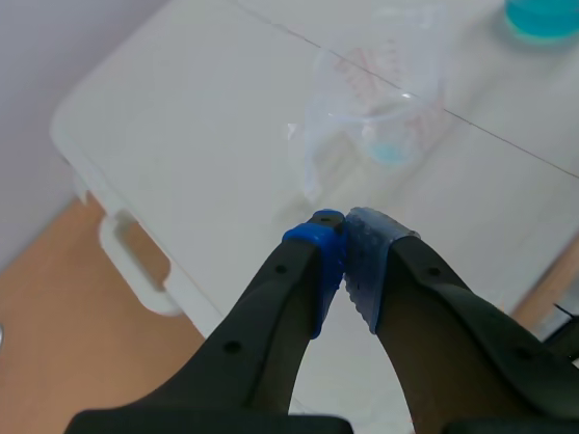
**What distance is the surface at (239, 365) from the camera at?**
6 cm.

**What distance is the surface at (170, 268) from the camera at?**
37 cm.

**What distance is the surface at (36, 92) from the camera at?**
63 cm.

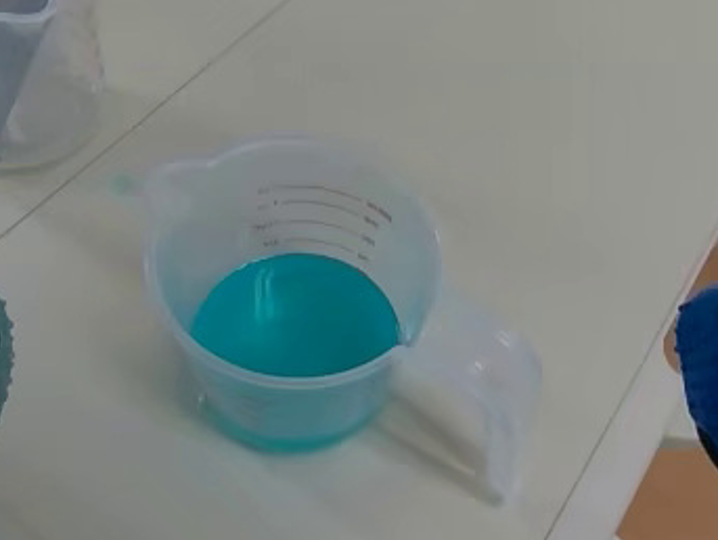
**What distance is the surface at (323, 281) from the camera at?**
33 cm.

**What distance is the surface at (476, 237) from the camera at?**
38 cm.

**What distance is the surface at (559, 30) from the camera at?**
46 cm.

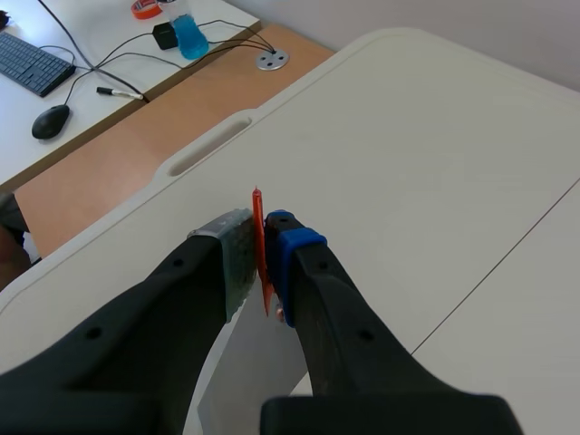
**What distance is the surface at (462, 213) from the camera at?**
28 cm.

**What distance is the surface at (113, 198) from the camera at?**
65 cm.

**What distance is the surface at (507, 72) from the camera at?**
35 cm.

